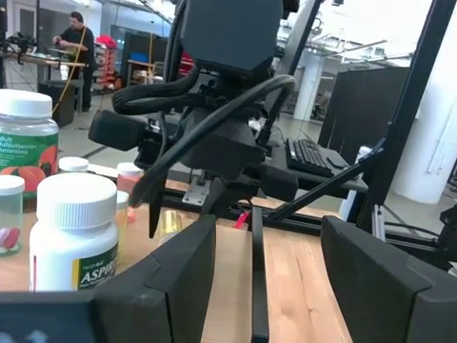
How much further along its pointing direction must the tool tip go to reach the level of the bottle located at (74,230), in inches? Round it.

About 2 in

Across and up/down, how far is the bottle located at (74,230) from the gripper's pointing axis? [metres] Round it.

Left by 0.11 m and down by 0.03 m

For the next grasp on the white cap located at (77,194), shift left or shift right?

Left

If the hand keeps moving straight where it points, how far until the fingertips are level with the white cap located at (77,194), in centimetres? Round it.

About 6 cm

